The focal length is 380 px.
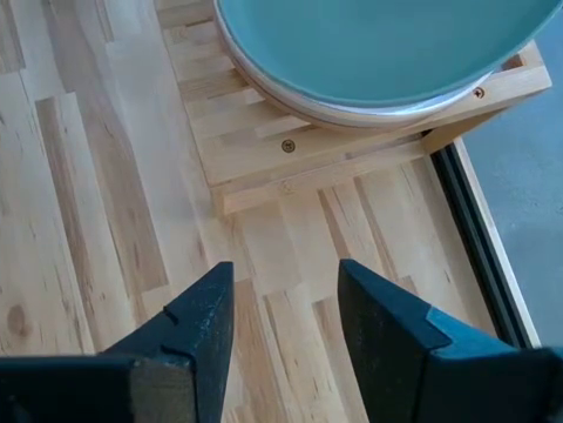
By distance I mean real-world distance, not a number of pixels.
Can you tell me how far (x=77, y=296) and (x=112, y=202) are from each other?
0.101 metres

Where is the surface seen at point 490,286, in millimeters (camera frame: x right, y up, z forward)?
(221, -79, 419)

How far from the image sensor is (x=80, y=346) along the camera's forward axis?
36.2 cm

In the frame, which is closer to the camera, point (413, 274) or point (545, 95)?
point (413, 274)

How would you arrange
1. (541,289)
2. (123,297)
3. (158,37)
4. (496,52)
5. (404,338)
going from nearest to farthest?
1. (404,338)
2. (496,52)
3. (123,297)
4. (158,37)
5. (541,289)

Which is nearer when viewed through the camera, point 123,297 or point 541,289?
point 123,297

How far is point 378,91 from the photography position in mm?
229

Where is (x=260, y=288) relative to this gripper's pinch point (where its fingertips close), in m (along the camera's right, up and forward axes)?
(-0.024, -0.062, 0.289)

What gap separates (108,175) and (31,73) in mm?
146

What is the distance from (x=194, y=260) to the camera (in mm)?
393

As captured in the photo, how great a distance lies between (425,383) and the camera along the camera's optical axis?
65 mm

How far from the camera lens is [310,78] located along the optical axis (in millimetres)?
227

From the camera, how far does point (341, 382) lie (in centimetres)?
39.7

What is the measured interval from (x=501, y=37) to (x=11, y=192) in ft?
1.448

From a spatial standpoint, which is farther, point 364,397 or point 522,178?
point 522,178

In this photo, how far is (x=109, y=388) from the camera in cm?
3.3

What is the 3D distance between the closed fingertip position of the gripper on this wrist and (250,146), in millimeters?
150

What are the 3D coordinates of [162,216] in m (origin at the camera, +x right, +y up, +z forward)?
(-0.127, -0.006, 0.394)

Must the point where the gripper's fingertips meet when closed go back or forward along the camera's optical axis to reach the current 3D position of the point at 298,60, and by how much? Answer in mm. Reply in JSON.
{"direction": "forward", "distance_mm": 120}

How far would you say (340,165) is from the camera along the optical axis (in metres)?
0.429

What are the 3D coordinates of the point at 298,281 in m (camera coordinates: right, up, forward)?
(0.017, -0.074, 0.406)

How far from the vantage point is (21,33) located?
0.401m

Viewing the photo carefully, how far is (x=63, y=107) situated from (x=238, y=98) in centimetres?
25.8

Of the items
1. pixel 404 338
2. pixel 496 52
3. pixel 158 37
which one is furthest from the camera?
pixel 158 37

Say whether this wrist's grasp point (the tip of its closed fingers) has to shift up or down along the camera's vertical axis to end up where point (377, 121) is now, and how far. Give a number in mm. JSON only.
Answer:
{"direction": "up", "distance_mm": 69}

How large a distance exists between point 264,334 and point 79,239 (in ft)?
0.708

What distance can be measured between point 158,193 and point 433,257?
1.010 ft
